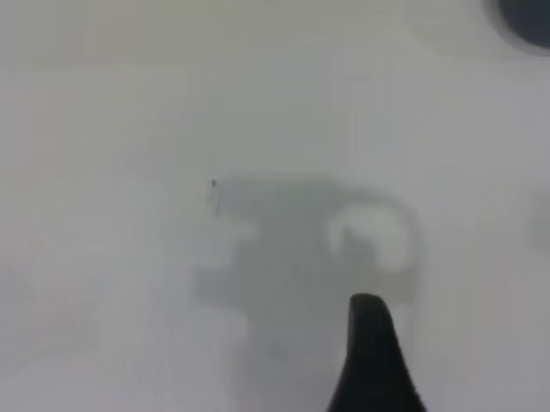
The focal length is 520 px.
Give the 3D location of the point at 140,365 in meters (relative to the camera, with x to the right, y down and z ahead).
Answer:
(-0.112, 0.123, 0.424)

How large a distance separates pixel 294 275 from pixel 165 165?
13.5 centimetres

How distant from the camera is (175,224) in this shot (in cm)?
42.1

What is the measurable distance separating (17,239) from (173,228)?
0.130 meters

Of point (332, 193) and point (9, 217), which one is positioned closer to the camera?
point (332, 193)

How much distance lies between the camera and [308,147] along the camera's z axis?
411mm

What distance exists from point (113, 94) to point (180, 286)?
0.164 meters

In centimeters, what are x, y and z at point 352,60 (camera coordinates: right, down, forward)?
(5.5, -11.8, 40.8)

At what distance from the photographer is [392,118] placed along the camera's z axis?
15.93 inches

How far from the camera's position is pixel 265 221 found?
1.359 ft

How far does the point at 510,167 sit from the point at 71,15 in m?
0.366

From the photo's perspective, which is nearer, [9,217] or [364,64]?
[364,64]

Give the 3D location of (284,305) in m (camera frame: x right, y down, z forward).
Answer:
(0.003, 0.073, 0.413)

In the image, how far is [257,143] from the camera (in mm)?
415

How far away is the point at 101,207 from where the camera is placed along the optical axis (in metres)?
0.427

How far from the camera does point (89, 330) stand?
429 mm

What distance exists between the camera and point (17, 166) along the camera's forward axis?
0.435 m

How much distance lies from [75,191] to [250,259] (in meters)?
0.153

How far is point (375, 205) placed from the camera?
406 mm

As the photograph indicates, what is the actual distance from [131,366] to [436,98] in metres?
0.318

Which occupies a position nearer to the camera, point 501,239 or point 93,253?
point 501,239
